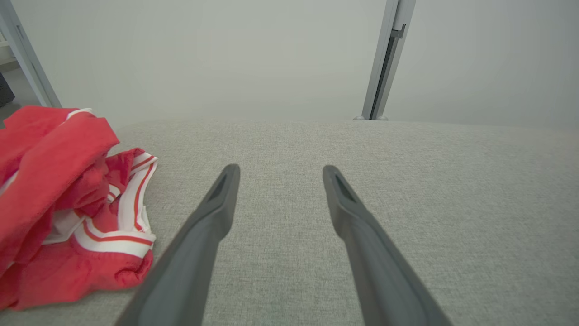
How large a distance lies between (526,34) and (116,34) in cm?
112.9

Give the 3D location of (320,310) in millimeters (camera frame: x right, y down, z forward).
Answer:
(23, 107, 153)

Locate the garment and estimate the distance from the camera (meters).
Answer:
(67, 203), 0.162 meters

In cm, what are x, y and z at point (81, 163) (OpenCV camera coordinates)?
(-15.6, 0.5, 16.2)

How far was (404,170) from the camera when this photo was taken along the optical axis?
0.889ft

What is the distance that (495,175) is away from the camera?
263 millimetres

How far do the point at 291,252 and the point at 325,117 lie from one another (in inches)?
23.09

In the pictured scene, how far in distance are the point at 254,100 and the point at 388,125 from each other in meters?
0.438

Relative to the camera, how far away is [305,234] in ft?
0.657

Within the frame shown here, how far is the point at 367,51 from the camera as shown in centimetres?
60.9

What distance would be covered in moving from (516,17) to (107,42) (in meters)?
1.119

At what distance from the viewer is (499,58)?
0.604m

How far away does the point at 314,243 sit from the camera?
192 mm

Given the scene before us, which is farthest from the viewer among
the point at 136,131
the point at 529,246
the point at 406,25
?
the point at 406,25

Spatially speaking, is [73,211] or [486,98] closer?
[73,211]

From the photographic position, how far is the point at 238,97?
2.251 feet

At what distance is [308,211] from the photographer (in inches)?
8.69

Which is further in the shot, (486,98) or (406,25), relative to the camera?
(486,98)
